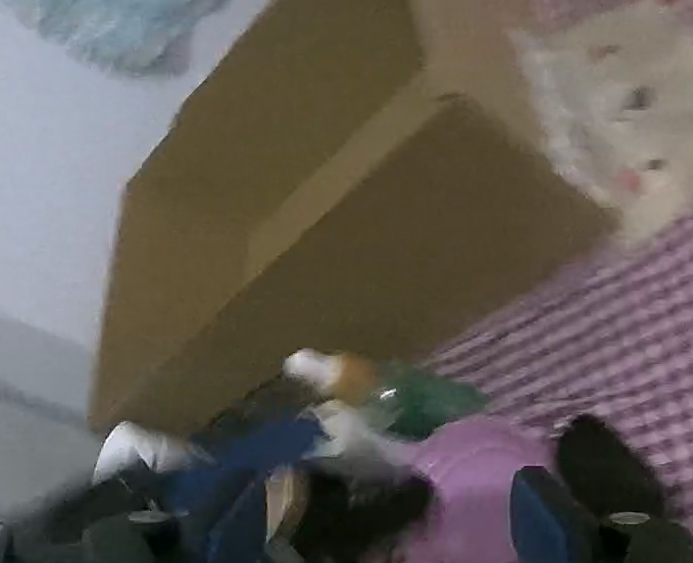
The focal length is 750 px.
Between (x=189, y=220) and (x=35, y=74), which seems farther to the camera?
(x=35, y=74)

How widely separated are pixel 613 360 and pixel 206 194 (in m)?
0.351

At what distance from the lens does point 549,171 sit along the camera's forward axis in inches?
11.89

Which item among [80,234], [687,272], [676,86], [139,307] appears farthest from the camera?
[80,234]

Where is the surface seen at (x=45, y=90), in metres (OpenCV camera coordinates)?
(-0.488, -0.308, 1.118)

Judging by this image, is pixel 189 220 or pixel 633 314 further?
pixel 189 220

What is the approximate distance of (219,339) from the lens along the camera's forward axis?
373mm

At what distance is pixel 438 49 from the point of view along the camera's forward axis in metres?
0.286

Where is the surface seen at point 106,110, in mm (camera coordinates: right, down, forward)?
(-401, -284, 1186)

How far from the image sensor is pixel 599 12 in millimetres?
378

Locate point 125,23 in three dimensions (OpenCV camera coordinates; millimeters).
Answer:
(-380, -437, 1190)

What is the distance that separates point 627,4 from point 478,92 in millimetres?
148

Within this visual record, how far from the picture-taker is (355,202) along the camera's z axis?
1.011ft

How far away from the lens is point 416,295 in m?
0.360

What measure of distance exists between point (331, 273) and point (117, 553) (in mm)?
267

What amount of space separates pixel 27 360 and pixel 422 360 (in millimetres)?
820

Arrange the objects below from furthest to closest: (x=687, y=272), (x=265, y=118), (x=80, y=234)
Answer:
(x=80, y=234)
(x=265, y=118)
(x=687, y=272)

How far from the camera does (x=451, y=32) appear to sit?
30.6cm

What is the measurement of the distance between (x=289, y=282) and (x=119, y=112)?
3.191 feet

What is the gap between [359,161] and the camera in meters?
0.516

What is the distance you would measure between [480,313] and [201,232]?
23.9 cm

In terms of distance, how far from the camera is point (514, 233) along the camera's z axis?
32.8 cm

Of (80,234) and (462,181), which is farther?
(80,234)
